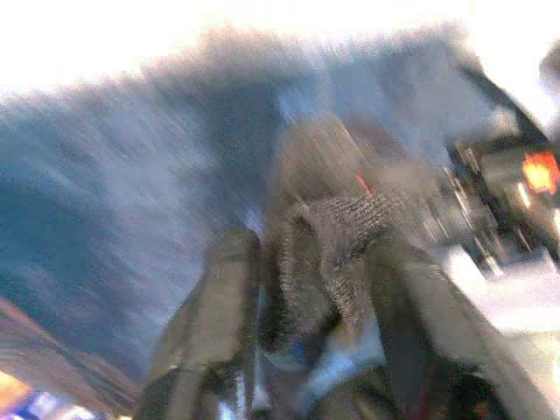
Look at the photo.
The estimated depth of the knit at column 338, row 236 from the camera is 93 mm.
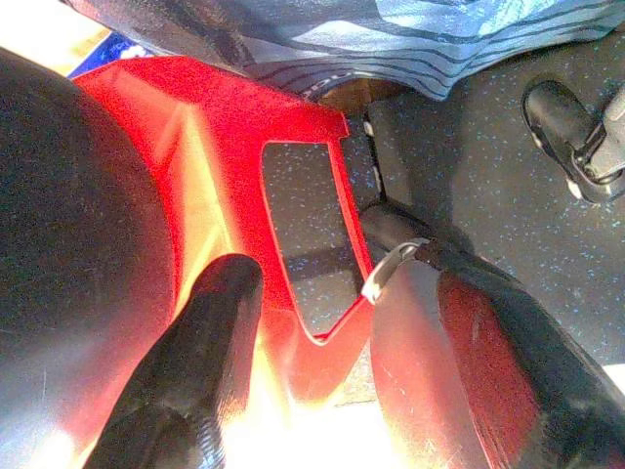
The estimated depth of the bucket at column 68, row 254 from the camera is 151 mm.
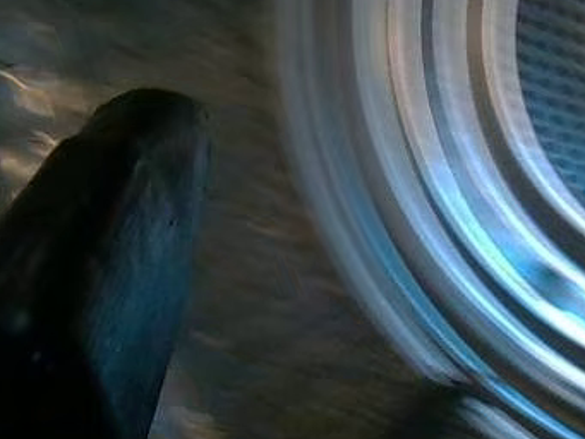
The estimated depth of pixel column 551, row 290 from the camera is 453 mm.
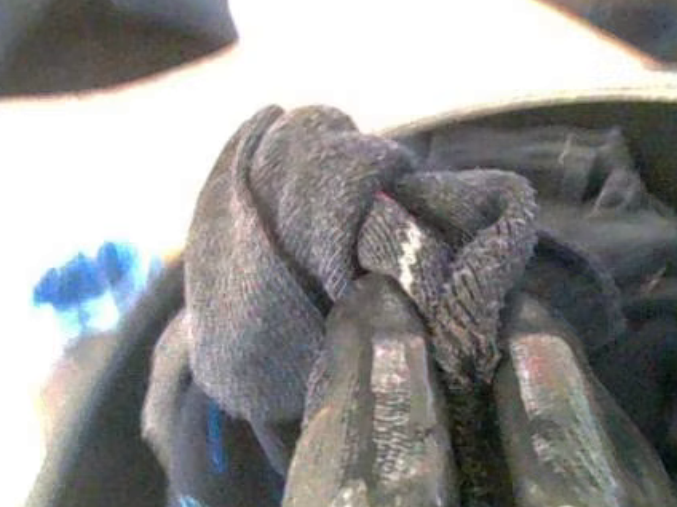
The estimated depth of the dark garment at column 291, row 244 from the camera is 89 mm.
